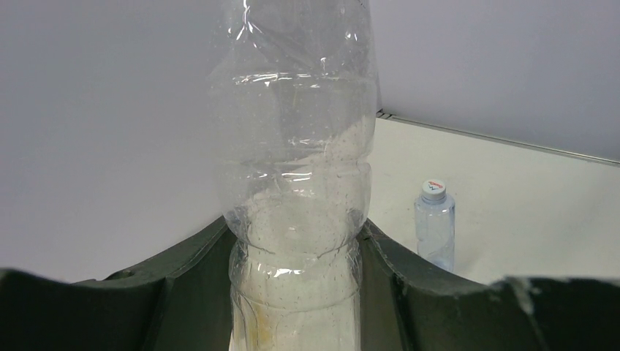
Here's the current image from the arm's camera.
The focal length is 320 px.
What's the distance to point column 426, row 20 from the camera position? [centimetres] 81.8 centimetres.
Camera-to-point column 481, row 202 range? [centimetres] 63.2 centimetres.
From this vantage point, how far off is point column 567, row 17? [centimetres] 60.9 centimetres.
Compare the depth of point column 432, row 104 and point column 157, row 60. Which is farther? Point column 432, row 104.
